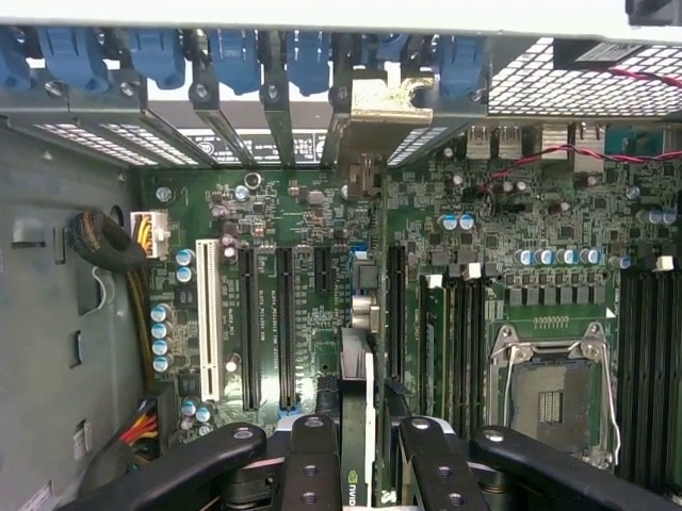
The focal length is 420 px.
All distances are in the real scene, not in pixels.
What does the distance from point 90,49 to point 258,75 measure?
0.042 meters

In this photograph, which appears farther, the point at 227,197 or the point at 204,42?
the point at 227,197

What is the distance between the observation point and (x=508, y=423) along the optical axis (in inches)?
9.79

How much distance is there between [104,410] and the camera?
7.56 inches

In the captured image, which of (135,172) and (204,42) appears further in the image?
(135,172)

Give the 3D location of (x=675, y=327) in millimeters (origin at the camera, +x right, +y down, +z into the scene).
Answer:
(205, 41, 253)

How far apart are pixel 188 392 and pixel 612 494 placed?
0.207 m

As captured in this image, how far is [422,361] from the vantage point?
24.2cm

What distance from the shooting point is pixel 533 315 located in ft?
0.811

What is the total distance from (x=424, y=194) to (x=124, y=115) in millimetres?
160

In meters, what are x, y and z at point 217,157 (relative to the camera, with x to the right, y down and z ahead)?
(-0.058, -0.049, 0.198)

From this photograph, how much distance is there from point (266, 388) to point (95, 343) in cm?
9.2

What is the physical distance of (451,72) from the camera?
0.114 m

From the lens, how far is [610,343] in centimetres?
25.3

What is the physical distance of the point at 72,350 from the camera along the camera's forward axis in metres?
0.169

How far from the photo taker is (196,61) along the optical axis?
0.117 m

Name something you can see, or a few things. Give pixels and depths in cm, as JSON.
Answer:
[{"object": "motherboard", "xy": [308, 213], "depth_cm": 23.4}, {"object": "gpu", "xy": [356, 411], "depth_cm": 13.7}]
